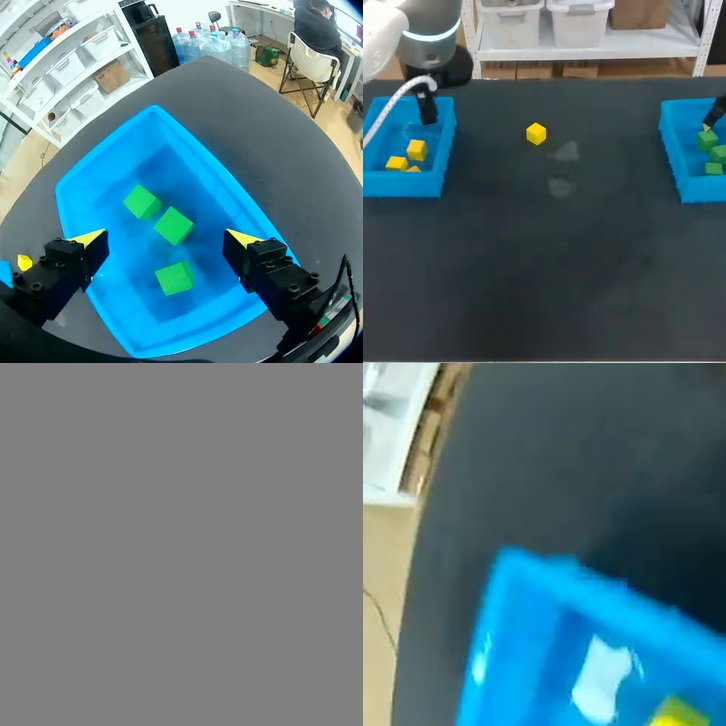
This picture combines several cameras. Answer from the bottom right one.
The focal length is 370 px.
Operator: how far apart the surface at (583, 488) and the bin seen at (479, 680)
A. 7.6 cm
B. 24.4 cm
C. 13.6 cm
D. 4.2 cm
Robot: C. 13.6 cm
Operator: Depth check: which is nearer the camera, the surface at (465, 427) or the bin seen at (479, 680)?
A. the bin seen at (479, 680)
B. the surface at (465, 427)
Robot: A. the bin seen at (479, 680)
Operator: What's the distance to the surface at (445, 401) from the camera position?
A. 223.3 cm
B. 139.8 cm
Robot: B. 139.8 cm
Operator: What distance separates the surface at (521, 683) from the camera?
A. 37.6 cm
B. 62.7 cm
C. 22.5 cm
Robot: C. 22.5 cm
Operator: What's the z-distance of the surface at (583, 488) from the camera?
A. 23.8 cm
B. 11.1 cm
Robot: A. 23.8 cm
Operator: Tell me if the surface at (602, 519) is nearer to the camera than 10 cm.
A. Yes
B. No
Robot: B. No
